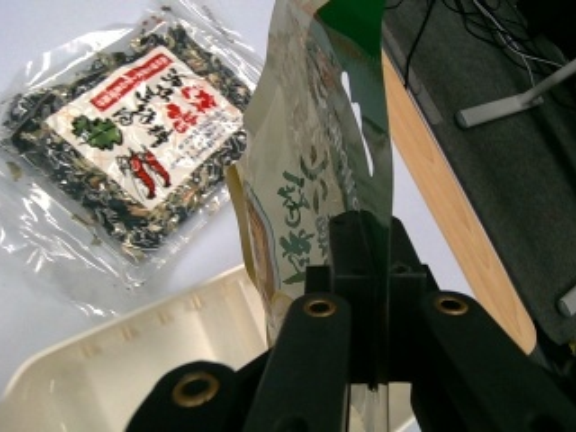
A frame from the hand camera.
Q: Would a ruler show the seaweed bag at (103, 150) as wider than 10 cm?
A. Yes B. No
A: A
